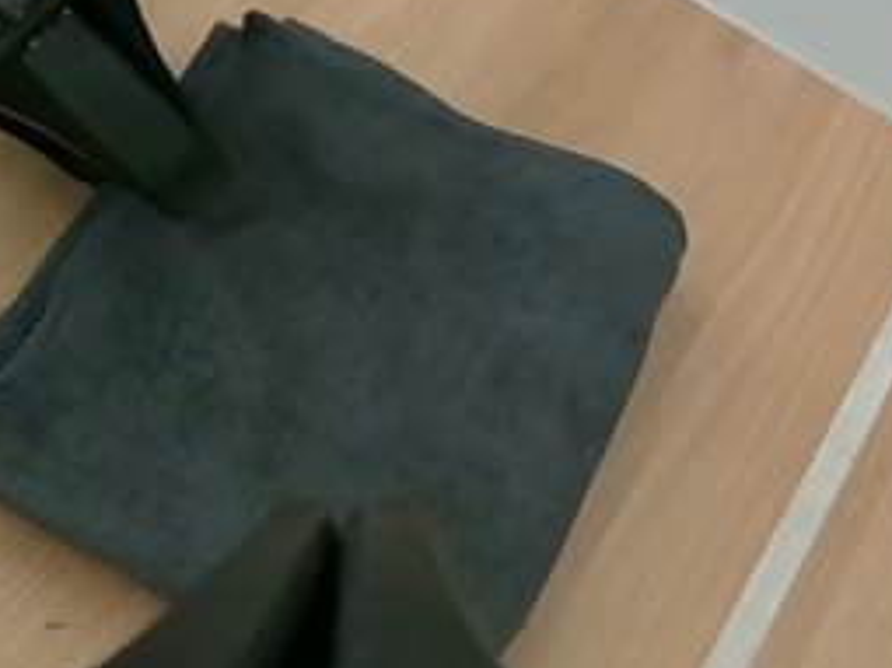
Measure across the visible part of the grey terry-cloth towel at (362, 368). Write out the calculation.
Real size ≈ 17.7 cm
Opposite edges: (68, 233), (593, 475)
Size in pixels = sqrt((593 - 68)^2 + (475 - 233)^2) = 578 px
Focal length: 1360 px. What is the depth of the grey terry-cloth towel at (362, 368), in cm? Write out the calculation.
Distance from the camera = focal length * real size / size in pixels = 1360 * 17.7 / 578 = 41.6 cm
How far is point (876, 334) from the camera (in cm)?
48.0
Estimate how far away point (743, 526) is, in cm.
42.5
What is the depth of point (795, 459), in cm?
44.4
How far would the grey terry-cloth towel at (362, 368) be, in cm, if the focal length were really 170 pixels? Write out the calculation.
Distance from the camera = focal length * real size / size in pixels = 170 * 17.7 / 578 = 5.2 cm
